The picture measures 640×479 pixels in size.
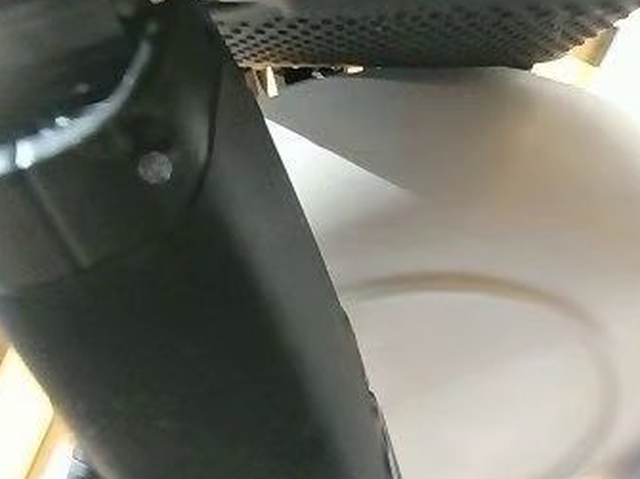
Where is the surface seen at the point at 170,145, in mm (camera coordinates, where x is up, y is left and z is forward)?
(8, 12, 51)

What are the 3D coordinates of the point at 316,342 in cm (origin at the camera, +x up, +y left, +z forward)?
(-1.2, 0.0, 6.4)

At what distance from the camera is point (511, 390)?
0.427 feet

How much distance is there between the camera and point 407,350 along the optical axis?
12.1cm

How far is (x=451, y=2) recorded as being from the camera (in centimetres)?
6.6

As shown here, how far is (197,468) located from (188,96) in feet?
0.13

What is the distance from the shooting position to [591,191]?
12.0 centimetres

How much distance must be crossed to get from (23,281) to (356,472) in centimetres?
4.4

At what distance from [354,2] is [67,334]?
1.75 inches

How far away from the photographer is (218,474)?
6.6 cm

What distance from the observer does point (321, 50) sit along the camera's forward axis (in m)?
0.09

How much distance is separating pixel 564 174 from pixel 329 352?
0.07 metres

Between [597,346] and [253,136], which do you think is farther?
[597,346]

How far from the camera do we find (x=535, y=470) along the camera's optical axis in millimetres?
143

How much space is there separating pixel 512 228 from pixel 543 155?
0.62 inches

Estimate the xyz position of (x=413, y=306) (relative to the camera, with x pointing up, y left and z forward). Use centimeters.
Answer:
(-1.4, -1.9, 11.5)

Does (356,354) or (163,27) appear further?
(356,354)

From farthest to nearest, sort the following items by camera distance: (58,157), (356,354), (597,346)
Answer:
(597,346) → (356,354) → (58,157)

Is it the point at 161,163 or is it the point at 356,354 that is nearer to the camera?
the point at 161,163

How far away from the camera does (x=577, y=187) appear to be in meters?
0.12

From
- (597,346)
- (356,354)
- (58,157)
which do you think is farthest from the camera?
(597,346)

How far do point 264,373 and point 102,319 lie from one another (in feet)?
0.06

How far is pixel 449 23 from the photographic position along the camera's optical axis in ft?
0.25
